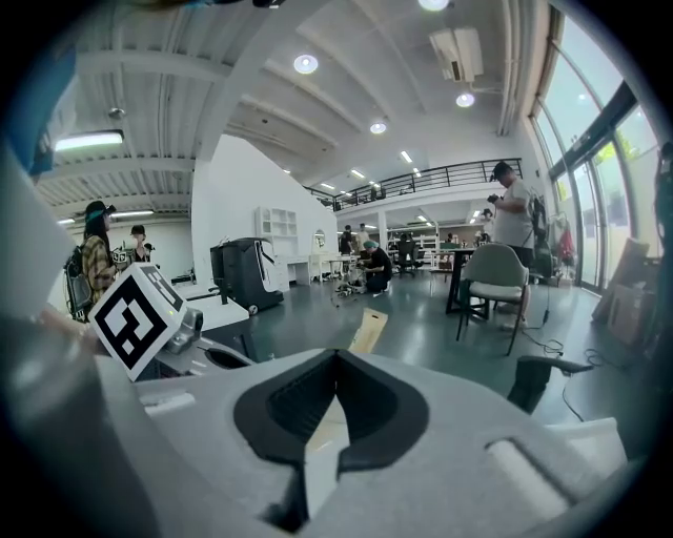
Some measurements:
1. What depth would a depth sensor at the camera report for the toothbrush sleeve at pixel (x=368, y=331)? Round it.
Around 0.3 metres.
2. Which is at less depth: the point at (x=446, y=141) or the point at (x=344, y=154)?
The point at (x=446, y=141).
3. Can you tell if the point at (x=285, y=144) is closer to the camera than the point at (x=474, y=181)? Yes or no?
No.
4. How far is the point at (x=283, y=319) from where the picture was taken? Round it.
Around 1.9 metres.
